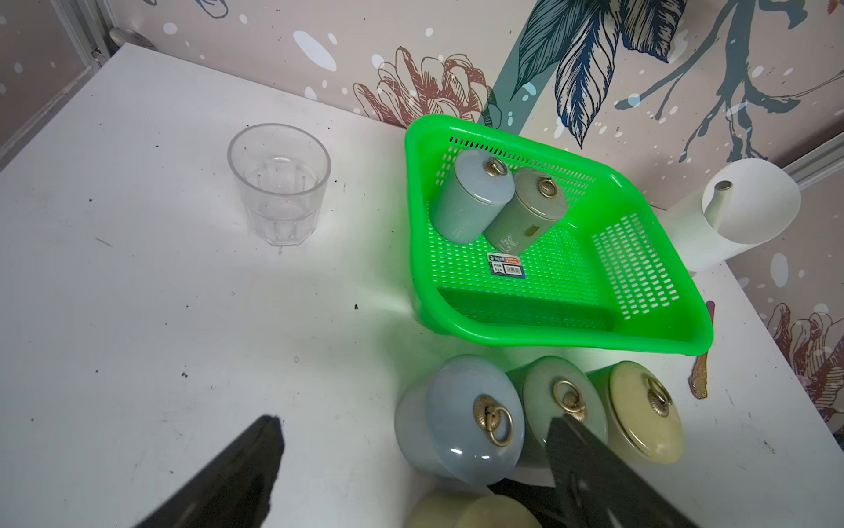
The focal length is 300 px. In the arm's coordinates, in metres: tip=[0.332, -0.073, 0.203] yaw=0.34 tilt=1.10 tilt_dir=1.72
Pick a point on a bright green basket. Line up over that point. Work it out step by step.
Bright green basket: at (608, 292)
Spot straight below the gripper: (338, 454)
Gap right in the picture ≈ 0.354 m
Gap up in the picture ≈ 0.190 m
Picture right, in the arm's axes = (cos(yaw), sin(yaw)) = (cos(0.34), sin(0.34)) = (0.943, 0.333)
Picture up, in the arm's axes = (-sin(yaw), cos(yaw)) = (-0.333, 0.943)
Move = gap right × picture right + gap up × picture up = 0.354 × (0.943, 0.333) + 0.190 × (-0.333, 0.943) = (0.271, 0.297) m
Goal = tip + move = (0.332, -0.073) + (0.271, 0.297) = (0.603, 0.224) m
Distance to move = √(0.271² + 0.297²) = 0.402 m
Already lined up (within 0.02 m)? 0.402 ≥ 0.02, so no
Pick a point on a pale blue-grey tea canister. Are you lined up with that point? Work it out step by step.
Pale blue-grey tea canister: at (479, 189)
Spot straight below the gripper: (338, 454)
Gap right in the picture ≈ 0.103 m
Gap up in the picture ≈ 0.222 m
Picture right, in the arm's axes = (cos(yaw), sin(yaw)) = (cos(0.34), sin(0.34)) = (0.943, 0.333)
Picture up, in the arm's axes = (-sin(yaw), cos(yaw)) = (-0.333, 0.943)
Move = gap right × picture right + gap up × picture up = 0.103 × (0.943, 0.333) + 0.222 × (-0.333, 0.943) = (0.023, 0.244) m
Goal = tip + move = (0.332, -0.073) + (0.023, 0.244) = (0.355, 0.171) m
Distance to move = √(0.023² + 0.244²) = 0.245 m
Lined up (within 0.02 m)? 0.245 ≥ 0.02, so no
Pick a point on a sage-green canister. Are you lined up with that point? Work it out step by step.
Sage-green canister: at (537, 207)
Spot straight below the gripper: (338, 454)
Gap right in the picture ≈ 0.176 m
Gap up in the picture ≈ 0.219 m
Picture right, in the arm's axes = (cos(yaw), sin(yaw)) = (cos(0.34), sin(0.34)) = (0.943, 0.333)
Picture up, in the arm's axes = (-sin(yaw), cos(yaw)) = (-0.333, 0.943)
Move = gap right × picture right + gap up × picture up = 0.176 × (0.943, 0.333) + 0.219 × (-0.333, 0.943) = (0.093, 0.265) m
Goal = tip + move = (0.332, -0.073) + (0.093, 0.265) = (0.425, 0.192) m
Distance to move = √(0.093² + 0.265²) = 0.281 m
Lined up (within 0.02 m)? 0.281 ≥ 0.02, so no
